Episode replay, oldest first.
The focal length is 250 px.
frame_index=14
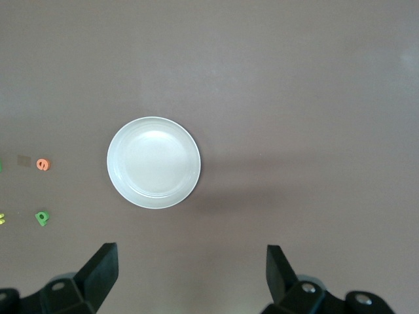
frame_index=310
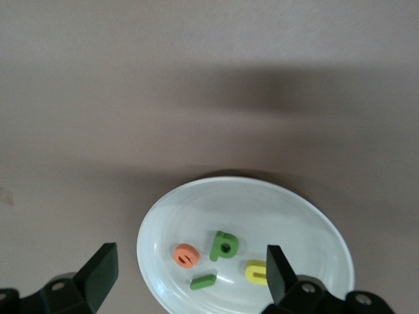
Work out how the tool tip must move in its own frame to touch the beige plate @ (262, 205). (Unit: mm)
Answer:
Go 57 mm right, 9 mm up and 64 mm forward.
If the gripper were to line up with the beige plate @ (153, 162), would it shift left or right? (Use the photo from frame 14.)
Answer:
Pretty sure it's left.
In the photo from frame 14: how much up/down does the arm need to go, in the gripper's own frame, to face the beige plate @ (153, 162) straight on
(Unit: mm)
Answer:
I'd say 4 mm up.
